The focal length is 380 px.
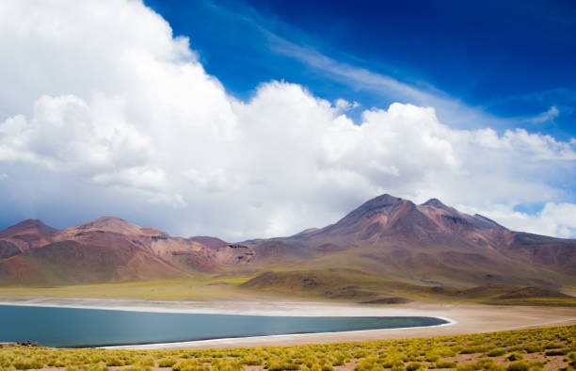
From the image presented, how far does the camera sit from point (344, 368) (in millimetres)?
18734

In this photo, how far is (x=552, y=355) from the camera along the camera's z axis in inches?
724

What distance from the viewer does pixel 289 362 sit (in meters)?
19.6

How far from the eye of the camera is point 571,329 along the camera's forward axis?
100ft

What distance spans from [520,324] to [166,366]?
61.8 meters

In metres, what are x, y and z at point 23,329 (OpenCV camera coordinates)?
(-38.51, 20.86, 54.91)

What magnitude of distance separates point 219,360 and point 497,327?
5111 centimetres

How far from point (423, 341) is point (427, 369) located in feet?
54.4

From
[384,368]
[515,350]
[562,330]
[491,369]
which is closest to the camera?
[491,369]

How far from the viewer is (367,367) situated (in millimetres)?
17469

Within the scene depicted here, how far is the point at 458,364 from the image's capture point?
16438 millimetres

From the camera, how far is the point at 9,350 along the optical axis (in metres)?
24.0

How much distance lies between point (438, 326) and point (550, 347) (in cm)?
4340

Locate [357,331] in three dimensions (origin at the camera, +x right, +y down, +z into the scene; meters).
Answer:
(9.76, 20.64, 53.28)

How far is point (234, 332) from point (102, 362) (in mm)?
37579

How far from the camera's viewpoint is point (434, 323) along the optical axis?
68938mm

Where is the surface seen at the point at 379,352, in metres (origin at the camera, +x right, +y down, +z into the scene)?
(5.99, 10.90, 24.66)

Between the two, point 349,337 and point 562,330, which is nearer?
point 562,330

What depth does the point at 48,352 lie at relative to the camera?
22875mm

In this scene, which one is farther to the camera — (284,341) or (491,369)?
(284,341)

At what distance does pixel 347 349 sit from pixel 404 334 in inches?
910

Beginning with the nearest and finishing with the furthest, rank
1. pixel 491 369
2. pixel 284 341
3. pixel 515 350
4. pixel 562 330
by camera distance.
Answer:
pixel 491 369
pixel 515 350
pixel 562 330
pixel 284 341

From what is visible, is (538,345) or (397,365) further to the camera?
(538,345)
